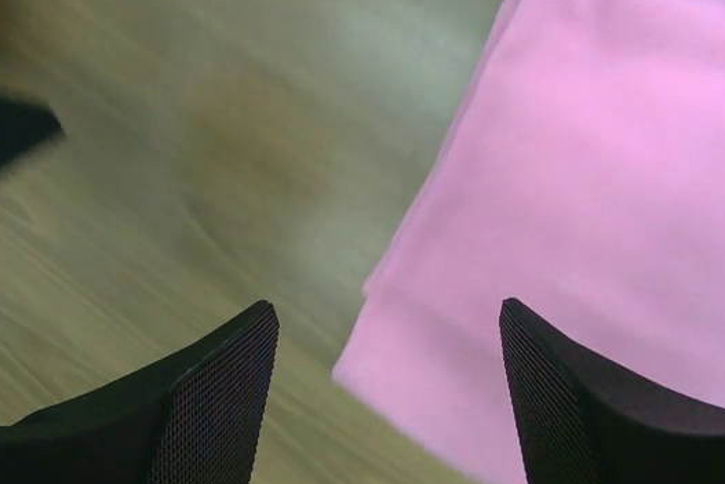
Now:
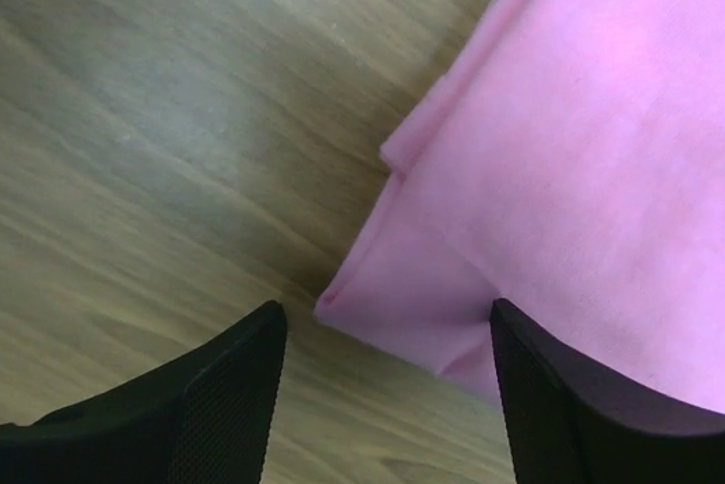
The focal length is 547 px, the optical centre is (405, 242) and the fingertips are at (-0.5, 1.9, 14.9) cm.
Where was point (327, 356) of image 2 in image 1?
[344, 411]
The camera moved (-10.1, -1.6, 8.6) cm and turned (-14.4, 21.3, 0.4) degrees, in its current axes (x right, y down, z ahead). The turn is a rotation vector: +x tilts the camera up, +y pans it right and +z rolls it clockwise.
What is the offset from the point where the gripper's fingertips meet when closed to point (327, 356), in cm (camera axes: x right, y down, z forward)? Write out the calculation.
Same point in image 1: (344, 411)
Lens distortion: small
With the camera's turn undone = (344, 411) rotated by (14.4, -21.3, -0.4) degrees = (127, 279)
Shift in x = 127 - 327 = -200 px
Pixels from centre = 127 - 405 = -278 px
Depth = (focal length * move right - pixels from centre * move ahead) / shift = (547 * (-10.1) - (-278) * 8.6) / (-200) = (-5524.7 - (-2390.8)) / (-200) = -3133.9 / (-200) = 15.7 cm
Right of the camera = (x - centre x) * depth / focal length = (327 - 405) * 15.7 / 547 = -2.2 cm
Down from the camera = (y - centre y) * depth / focal length = (356 - 242) * 15.7 / 547 = 3.3 cm
From the fingertips = (right, down, depth) - fingertips = (-2.2, 3.3, 15.7) - (-0.5, 1.9, 14.9) = (-1.7, 1.4, 0.8) cm
Is that point where the fingertips would close? maybe
